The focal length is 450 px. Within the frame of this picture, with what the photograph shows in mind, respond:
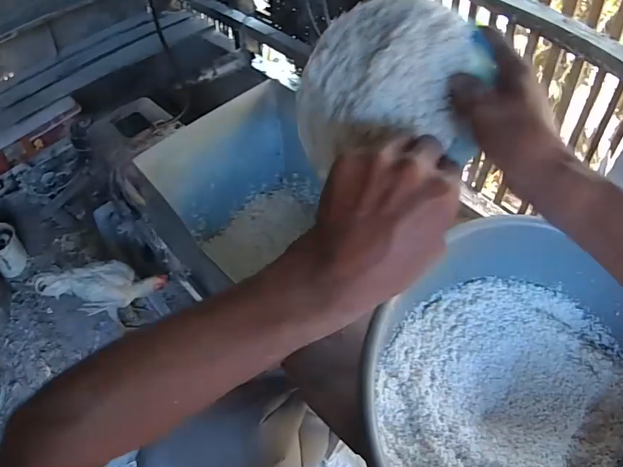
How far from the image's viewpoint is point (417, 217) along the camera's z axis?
0.243 m

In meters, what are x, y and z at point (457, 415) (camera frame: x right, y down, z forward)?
(0.179, 0.226, 0.497)

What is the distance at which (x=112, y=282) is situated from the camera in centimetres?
125.4

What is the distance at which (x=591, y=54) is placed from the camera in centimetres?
71.3

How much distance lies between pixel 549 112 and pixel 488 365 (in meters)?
0.401

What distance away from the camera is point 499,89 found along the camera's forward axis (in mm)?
270

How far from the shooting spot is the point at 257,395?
751 mm

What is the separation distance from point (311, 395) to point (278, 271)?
0.319 m

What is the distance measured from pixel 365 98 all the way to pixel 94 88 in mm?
2376

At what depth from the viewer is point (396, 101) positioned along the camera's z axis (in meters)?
0.313

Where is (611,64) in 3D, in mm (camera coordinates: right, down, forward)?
(608, -319, 699)

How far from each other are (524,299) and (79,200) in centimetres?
182.5

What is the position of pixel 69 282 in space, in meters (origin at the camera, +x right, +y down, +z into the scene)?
(-0.764, 0.169, 1.272)

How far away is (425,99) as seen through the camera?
0.314 meters

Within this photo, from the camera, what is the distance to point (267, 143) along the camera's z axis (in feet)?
1.930

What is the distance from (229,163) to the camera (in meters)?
0.566

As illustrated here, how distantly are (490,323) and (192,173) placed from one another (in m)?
0.442

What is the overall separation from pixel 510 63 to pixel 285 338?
23.8 centimetres
